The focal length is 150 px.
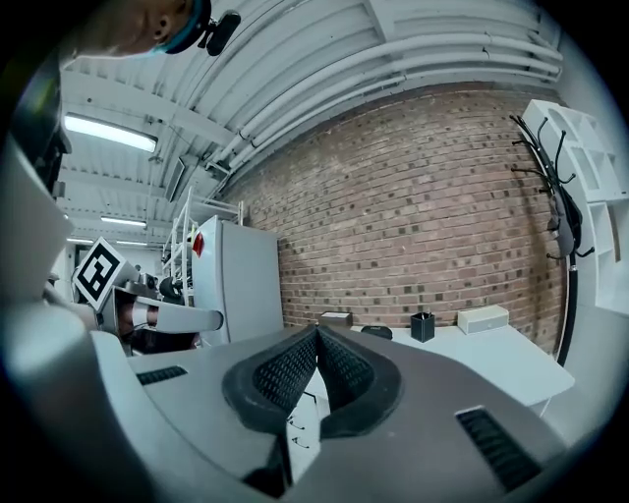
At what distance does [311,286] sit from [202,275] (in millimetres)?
782

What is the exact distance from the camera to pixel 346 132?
3.394 ft

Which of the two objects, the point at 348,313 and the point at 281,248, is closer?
the point at 348,313

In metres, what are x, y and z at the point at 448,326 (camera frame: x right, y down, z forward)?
(0.721, 0.416, 0.614)

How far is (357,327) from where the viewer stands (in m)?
0.889

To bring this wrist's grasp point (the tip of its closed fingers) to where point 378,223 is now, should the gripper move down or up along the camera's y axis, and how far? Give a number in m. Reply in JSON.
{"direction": "up", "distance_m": 0.233}

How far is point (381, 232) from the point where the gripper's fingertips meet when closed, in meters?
0.891

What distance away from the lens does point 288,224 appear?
4.200ft

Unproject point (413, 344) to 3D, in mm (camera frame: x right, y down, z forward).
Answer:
(441, 433, 559)

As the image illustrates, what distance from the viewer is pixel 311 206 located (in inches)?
45.88

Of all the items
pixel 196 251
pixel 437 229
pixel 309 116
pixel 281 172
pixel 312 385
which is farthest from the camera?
pixel 281 172

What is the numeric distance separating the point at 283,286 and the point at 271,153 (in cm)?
149.1

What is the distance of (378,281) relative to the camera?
87.3 cm

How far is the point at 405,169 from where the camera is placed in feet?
2.657

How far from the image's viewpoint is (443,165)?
682 mm

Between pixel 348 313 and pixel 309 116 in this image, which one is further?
pixel 309 116

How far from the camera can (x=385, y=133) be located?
87.1 cm

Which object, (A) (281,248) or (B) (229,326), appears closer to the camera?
(B) (229,326)

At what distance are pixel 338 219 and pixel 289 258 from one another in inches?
20.98

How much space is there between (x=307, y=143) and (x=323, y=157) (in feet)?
1.004

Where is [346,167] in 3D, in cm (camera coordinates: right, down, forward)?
(20.9, -64.0, 102.4)

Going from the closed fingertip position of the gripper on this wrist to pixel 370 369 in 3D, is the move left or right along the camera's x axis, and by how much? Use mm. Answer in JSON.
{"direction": "right", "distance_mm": 31}

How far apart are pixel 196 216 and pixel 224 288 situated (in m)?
1.153

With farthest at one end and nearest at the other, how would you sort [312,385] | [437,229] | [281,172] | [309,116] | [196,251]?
[281,172] → [309,116] → [196,251] → [437,229] → [312,385]

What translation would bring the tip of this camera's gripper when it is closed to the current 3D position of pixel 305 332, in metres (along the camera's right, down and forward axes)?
(-0.003, 0.005, -0.007)

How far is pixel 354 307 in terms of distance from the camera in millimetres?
939

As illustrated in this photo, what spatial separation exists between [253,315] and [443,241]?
4.213ft
